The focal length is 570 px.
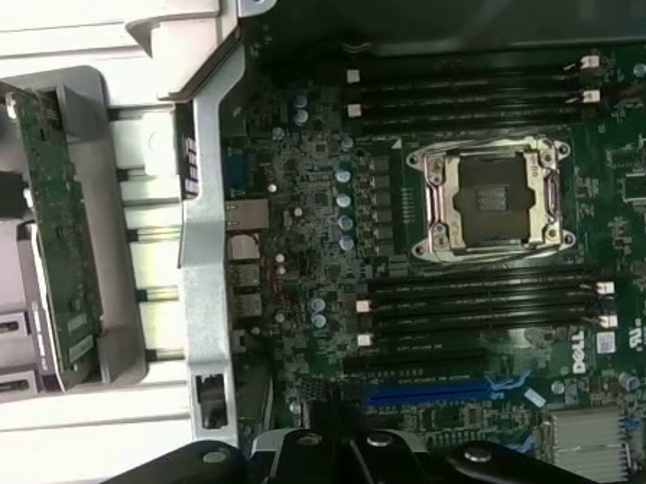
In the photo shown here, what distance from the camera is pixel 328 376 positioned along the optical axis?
357 mm

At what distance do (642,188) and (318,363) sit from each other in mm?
230

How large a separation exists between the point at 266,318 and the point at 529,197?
0.18 metres

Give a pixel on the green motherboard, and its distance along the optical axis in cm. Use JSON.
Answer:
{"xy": [321, 207], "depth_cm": 35.1}

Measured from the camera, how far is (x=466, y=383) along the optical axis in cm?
35.8

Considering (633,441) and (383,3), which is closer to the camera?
(383,3)

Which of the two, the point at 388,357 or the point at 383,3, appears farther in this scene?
the point at 388,357

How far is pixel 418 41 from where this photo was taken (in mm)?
331

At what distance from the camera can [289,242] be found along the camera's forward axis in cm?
35.1

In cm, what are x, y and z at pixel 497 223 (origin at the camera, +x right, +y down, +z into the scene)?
(10.7, -1.2, 35.3)

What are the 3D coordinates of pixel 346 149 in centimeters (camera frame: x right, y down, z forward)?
(1.4, -5.7, 34.9)

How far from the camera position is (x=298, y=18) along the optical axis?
0.878 ft

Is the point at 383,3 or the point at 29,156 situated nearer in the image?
the point at 383,3

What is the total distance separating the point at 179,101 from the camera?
0.21 meters

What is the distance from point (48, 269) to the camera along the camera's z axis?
11.29 inches

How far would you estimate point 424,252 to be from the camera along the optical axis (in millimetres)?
354

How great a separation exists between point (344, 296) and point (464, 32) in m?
0.17

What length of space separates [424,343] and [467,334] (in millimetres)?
27

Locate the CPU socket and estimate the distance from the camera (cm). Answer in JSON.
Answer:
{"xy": [490, 201], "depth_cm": 35.3}
